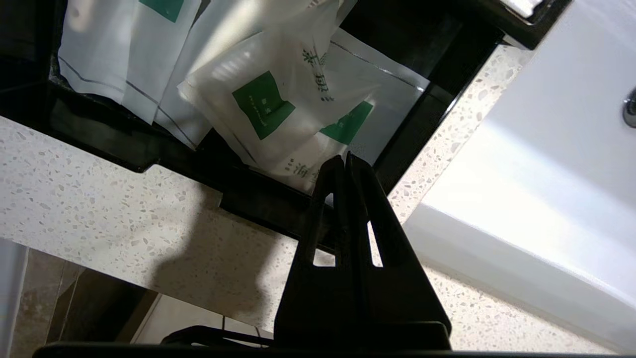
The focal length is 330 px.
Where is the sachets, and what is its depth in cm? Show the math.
Position in the image: (278, 109)
Edges: (251, 36), (317, 132)
Size in the image = sqrt((317 - 251)^2 + (132 - 36)^2) = 116 px
Physical size ≈ 5.9 cm
Depth = focal length * physical size / size in the image = 330 * 5.9 / 116 = 16.8 cm
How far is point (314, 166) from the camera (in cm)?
19.9
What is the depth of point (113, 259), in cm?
25.6
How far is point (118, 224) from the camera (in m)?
0.24
